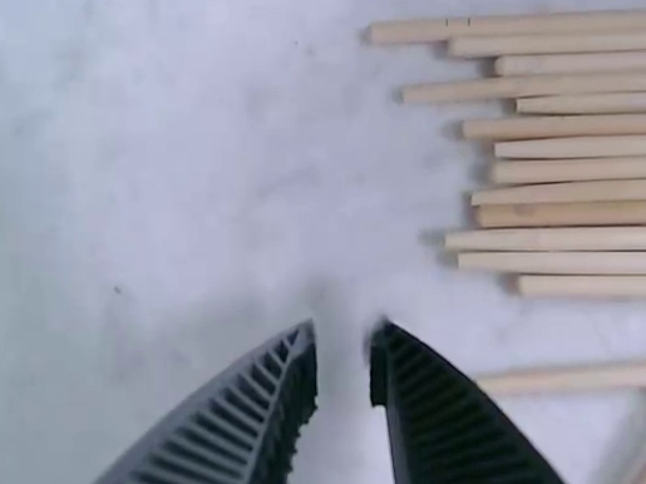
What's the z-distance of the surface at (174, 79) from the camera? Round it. About 14 cm.
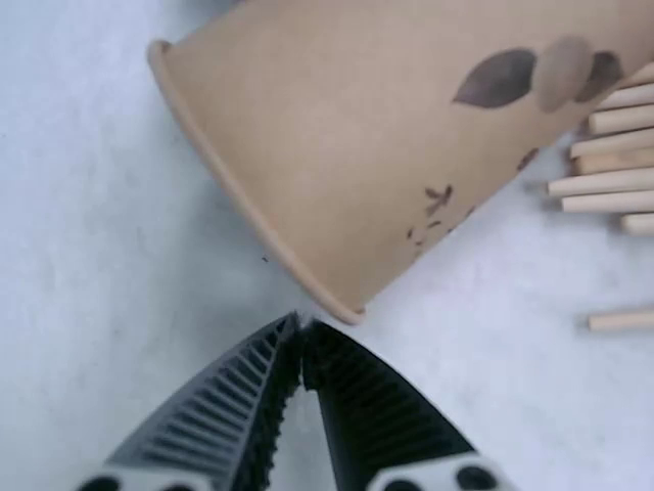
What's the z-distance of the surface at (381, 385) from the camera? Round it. About 10 cm.
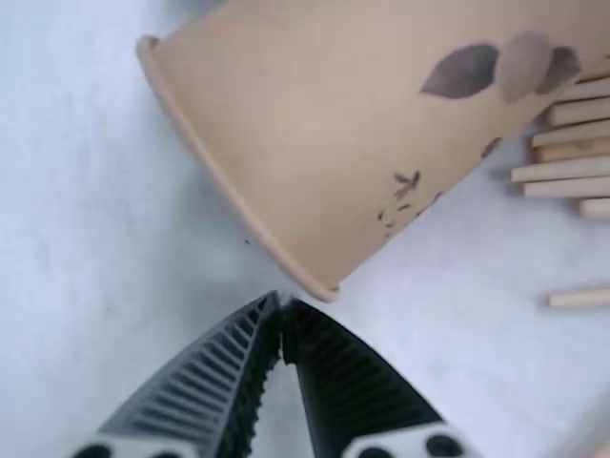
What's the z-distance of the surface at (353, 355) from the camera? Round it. About 10 cm.
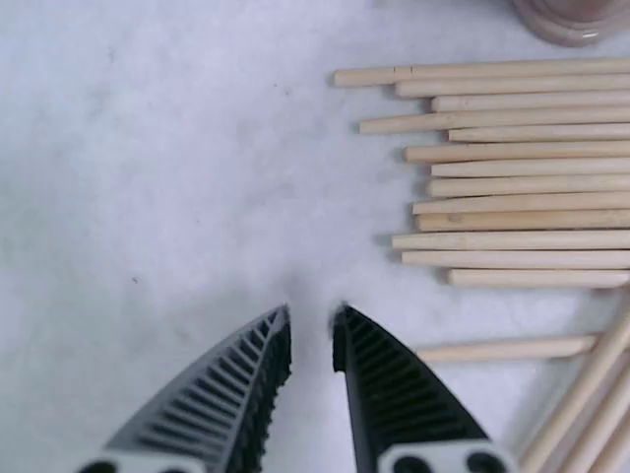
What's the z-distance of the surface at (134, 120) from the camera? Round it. About 14 cm.
